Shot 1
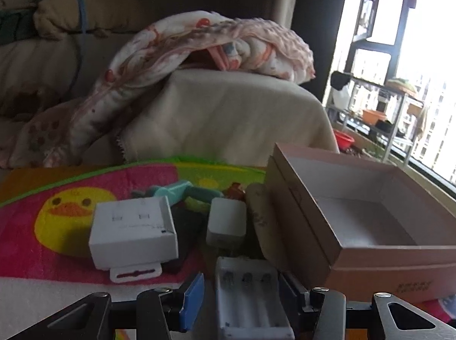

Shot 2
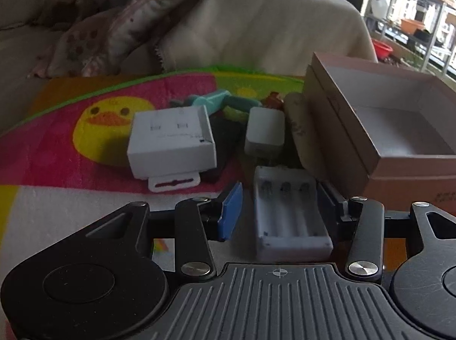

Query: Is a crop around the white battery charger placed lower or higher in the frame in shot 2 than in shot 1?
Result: higher
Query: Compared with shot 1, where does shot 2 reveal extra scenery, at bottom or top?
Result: bottom
